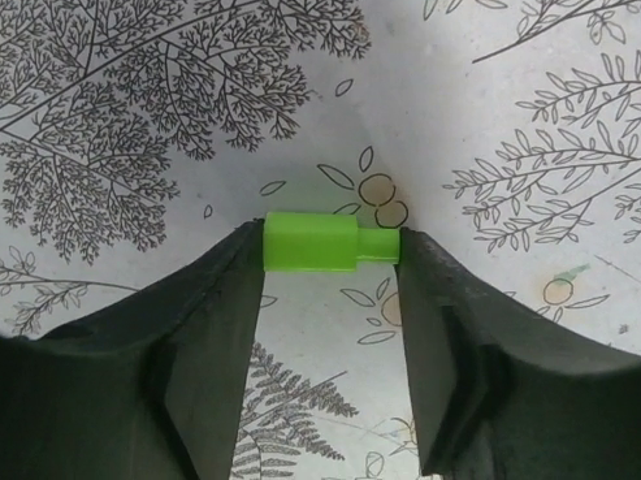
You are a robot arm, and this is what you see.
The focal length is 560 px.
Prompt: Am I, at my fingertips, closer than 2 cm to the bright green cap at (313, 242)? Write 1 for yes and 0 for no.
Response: 1

